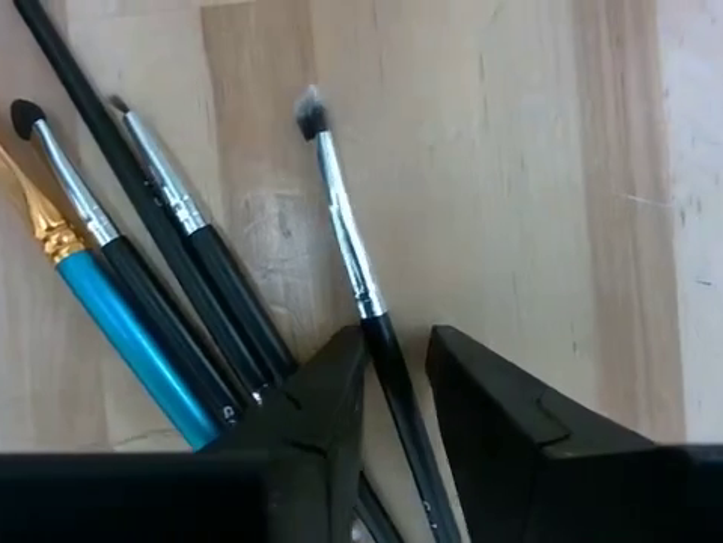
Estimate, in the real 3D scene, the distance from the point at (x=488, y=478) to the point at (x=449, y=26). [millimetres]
91 millimeters
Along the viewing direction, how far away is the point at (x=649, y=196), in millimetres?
108 millimeters
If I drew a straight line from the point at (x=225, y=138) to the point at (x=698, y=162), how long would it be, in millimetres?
105 millimeters
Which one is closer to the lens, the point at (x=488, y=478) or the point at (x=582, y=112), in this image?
the point at (x=488, y=478)
